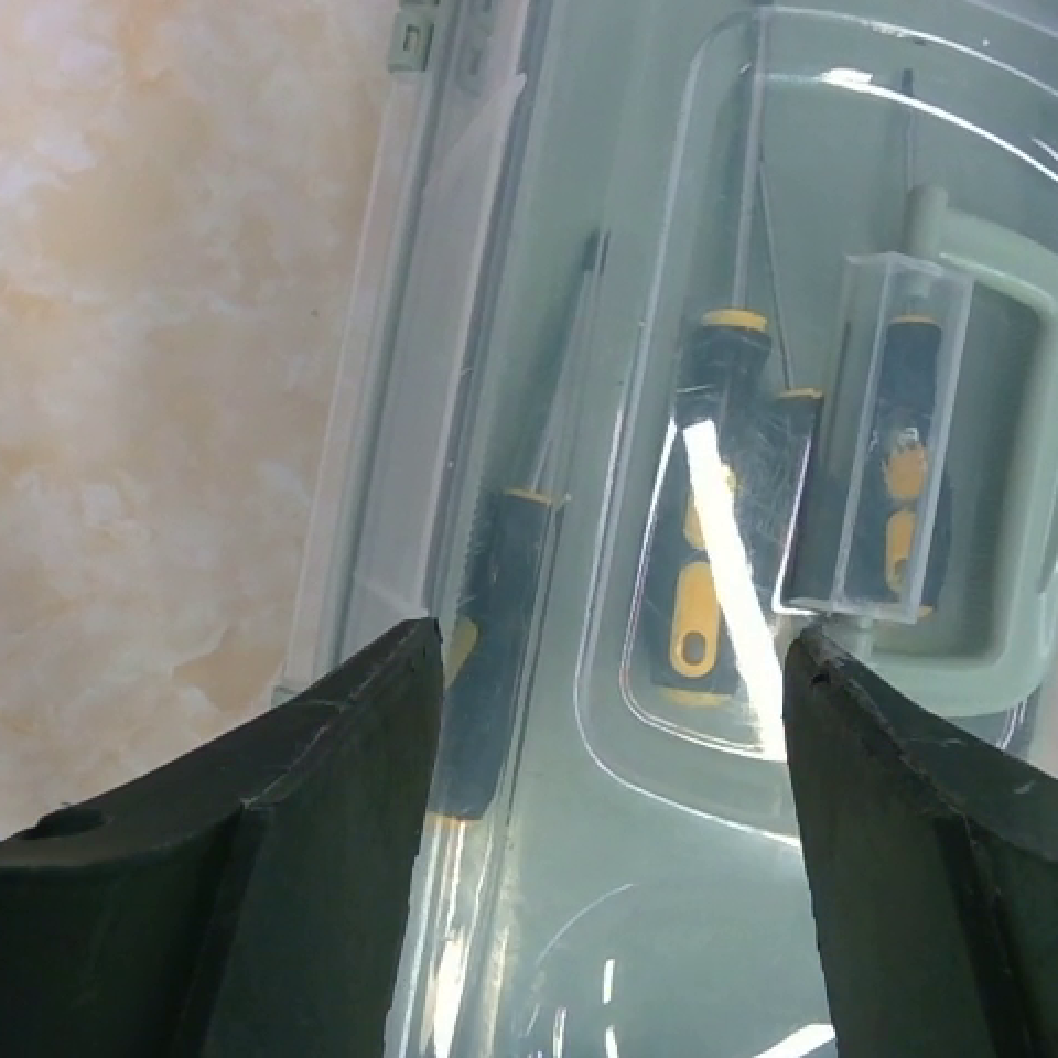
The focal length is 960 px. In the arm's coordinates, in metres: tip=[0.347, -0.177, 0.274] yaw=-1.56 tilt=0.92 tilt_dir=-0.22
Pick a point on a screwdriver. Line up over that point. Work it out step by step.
Screwdriver: pixel (508, 563)
Spot straight below the gripper: (510, 617)
Offset right in the image: about 0.000 m
Offset up in the image: about 0.012 m
Image right, in the arm's axes = (cos(yaw), sin(yaw)) = (cos(-1.56), sin(-1.56)) = (0.011, -1.000)
Image up, in the arm's axes = (-sin(yaw), cos(yaw)) = (1.000, 0.011)
Move = offset right * image right + offset up * image up = 0.000 * (0.011, -1.000) + 0.012 * (1.000, 0.011) = (0.012, 0.000) m
Target = tip + move = (0.347, -0.177) + (0.012, 0.000) = (0.359, -0.177) m
Length of the move = sqrt(0.012^2 + 0.000^2) = 0.012 m
Already lined up (within 0.02 m)? 0.012 < 0.02, so yes
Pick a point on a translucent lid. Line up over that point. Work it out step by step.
Translucent lid: pixel (779, 369)
Spot straight below the gripper: (510, 617)
Offset right in the image: about 0.064 m
Offset up in the image: about 0.059 m
Image right, in the arm's axes = (cos(yaw), sin(yaw)) = (cos(-1.56), sin(-1.56)) = (0.011, -1.000)
Image up, in the arm's axes = (-sin(yaw), cos(yaw)) = (1.000, 0.011)
Move = offset right * image right + offset up * image up = 0.064 * (0.011, -1.000) + 0.059 * (1.000, 0.011) = (0.060, -0.063) m
Target = tip + move = (0.347, -0.177) + (0.060, -0.063) = (0.407, -0.240) m
Length of the move = sqrt(0.060^2 + (-0.063)^2) = 0.087 m
Already lined up (within 0.02 m)? 0.087 >= 0.02, so no
